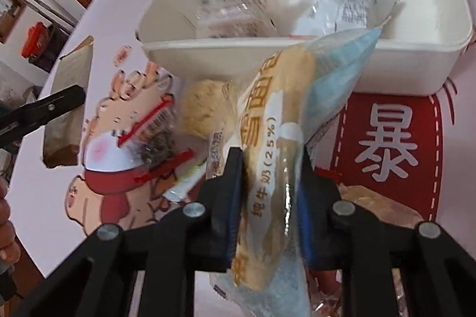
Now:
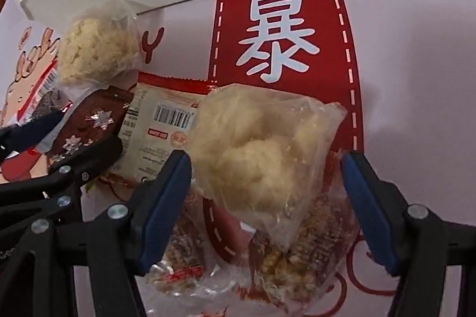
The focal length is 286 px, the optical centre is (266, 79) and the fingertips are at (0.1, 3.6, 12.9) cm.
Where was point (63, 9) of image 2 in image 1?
[192, 65]
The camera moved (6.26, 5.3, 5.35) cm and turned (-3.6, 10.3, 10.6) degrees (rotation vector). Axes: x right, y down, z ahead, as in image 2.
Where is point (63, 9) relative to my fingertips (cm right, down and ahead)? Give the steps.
Match in image 1: (192, 65)
Lens distortion: too large to triangulate
Depth by eye ≈ 21.1 cm
Right of the camera ≈ -18.9 cm
Down from the camera ≈ -6.6 cm
Offset = (right, down, depth) - fingertips = (-18.9, -6.6, 21.1) - (0.1, 3.6, 12.9) = (-19.0, -10.2, 8.2) cm
If I closed now, would that point be between the fingertips? no
